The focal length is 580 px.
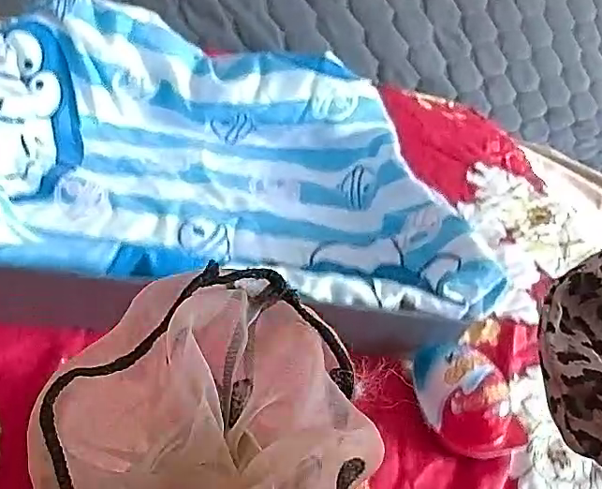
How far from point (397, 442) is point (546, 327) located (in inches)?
6.90

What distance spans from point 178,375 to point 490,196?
1.553ft

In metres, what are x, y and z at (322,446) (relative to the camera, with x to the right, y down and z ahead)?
(0.004, 0.031, 0.087)

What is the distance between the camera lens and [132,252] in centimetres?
25.6

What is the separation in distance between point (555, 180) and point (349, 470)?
0.710 meters

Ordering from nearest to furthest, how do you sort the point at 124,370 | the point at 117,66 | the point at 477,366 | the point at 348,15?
the point at 124,370 < the point at 477,366 < the point at 117,66 < the point at 348,15

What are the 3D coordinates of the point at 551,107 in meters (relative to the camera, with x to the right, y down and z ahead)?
(0.401, -0.230, 0.844)

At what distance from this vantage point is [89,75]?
0.385 meters

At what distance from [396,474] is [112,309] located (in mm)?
158

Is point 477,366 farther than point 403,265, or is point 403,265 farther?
point 403,265

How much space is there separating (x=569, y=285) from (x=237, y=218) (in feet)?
0.867

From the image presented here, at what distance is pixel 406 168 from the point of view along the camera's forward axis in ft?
1.341

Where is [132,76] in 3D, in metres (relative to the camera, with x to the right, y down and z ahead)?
(-0.116, -0.127, 0.400)

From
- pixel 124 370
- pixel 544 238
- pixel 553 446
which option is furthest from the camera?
pixel 544 238

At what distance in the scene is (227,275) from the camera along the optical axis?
0.355ft

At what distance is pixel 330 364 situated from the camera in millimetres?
109

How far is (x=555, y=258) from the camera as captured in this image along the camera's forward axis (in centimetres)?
47.7

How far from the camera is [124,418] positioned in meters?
0.083

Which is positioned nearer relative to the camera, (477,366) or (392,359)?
(477,366)

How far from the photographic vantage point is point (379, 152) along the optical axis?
43.4cm

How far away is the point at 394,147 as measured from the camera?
0.430m

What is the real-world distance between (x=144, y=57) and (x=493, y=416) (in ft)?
1.085

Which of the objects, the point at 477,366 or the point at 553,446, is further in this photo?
the point at 553,446
